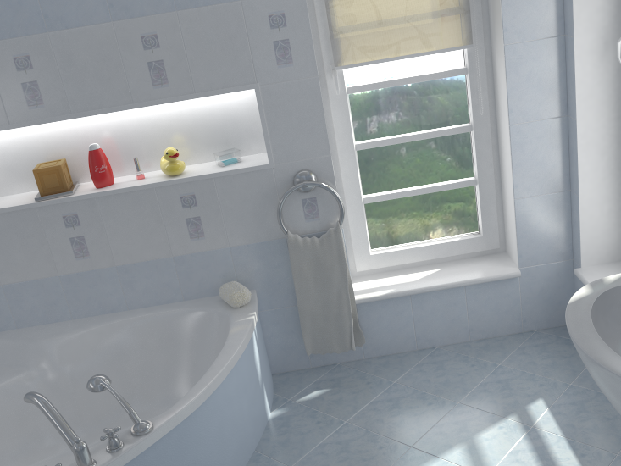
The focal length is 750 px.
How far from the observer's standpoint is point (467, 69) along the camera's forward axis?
10.7 ft

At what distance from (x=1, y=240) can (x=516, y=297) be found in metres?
2.29

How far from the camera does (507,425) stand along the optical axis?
2.87 m

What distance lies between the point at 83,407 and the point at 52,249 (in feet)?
2.26

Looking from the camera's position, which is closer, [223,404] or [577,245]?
[223,404]

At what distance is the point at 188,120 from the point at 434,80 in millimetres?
1085

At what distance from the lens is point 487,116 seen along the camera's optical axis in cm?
333

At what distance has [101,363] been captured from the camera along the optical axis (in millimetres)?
3267

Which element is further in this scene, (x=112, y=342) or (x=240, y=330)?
(x=112, y=342)

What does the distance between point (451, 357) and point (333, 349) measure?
54 centimetres

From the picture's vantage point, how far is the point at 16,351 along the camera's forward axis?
329cm

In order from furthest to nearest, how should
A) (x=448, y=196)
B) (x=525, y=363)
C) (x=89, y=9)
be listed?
(x=448, y=196) > (x=525, y=363) > (x=89, y=9)

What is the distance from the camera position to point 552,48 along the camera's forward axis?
3.05 metres

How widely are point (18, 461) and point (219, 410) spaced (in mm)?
982

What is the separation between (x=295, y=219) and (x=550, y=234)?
114 centimetres

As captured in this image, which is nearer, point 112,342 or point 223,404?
point 223,404

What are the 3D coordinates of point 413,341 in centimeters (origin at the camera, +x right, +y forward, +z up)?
(48, 350, -51)

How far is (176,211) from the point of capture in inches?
128

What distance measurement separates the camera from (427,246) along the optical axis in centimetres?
354

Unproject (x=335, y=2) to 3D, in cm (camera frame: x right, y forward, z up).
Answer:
(11, 313, 95)

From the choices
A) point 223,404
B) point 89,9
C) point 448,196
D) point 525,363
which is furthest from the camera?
point 448,196

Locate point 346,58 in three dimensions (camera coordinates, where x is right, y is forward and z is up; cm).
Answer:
(16, 321, 74)

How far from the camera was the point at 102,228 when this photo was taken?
10.7 ft
